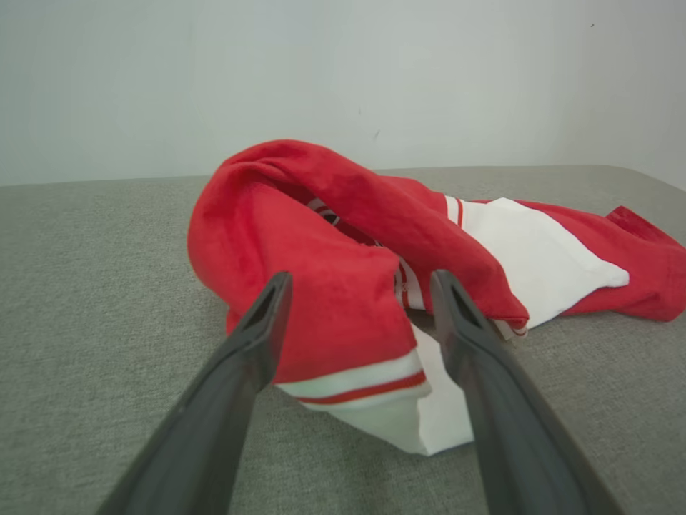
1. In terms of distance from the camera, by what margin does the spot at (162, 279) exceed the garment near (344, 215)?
6.0 cm
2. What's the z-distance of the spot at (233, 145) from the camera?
51.2 cm
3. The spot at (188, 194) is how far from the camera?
32.2 cm
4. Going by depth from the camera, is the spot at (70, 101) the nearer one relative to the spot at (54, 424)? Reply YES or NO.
NO
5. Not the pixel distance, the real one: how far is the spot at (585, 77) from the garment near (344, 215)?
69.7 cm
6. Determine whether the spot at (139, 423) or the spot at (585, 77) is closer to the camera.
The spot at (139, 423)
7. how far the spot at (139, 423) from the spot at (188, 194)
22.3 cm
